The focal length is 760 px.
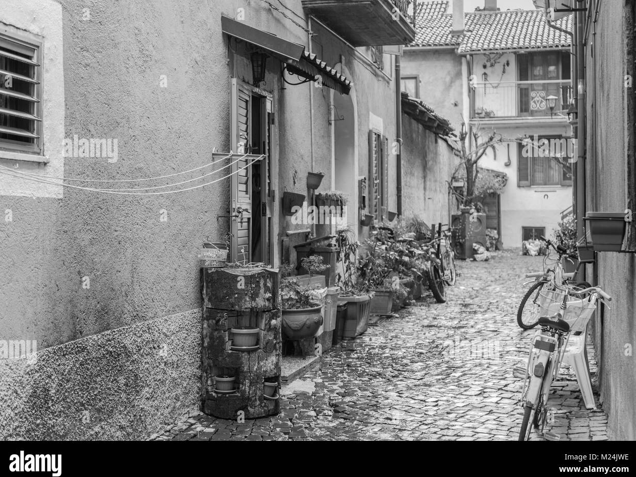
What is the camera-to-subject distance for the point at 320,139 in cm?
1128

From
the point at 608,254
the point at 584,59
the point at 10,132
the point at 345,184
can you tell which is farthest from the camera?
the point at 345,184

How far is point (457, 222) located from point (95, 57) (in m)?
20.4

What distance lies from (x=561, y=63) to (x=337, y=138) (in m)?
19.3

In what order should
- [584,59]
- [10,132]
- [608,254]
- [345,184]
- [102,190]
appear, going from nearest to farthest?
[10,132] → [102,190] → [608,254] → [584,59] → [345,184]

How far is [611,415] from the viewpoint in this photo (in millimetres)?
5811

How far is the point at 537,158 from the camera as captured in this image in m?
29.6

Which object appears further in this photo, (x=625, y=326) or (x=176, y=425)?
(x=176, y=425)

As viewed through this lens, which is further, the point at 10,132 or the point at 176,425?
the point at 176,425

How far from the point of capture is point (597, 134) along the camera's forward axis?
26.2 ft

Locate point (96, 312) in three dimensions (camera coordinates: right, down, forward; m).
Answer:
(-1.56, 0.52, 5.32)

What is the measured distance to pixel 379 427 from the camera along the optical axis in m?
6.32

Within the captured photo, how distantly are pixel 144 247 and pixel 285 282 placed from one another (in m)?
2.88

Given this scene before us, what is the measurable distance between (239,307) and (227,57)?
258cm

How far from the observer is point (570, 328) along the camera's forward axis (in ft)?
18.2

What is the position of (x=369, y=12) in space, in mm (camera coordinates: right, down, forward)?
(778, -3428, 11475)

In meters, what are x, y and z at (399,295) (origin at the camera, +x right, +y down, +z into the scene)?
(1.40, 0.98, 13.04)

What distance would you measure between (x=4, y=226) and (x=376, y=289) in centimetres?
861

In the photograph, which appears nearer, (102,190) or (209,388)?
(102,190)

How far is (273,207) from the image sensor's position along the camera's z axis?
9.02 metres

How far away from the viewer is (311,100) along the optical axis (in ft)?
35.2

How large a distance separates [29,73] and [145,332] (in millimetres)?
2188

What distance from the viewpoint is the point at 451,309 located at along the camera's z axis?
43.6 ft
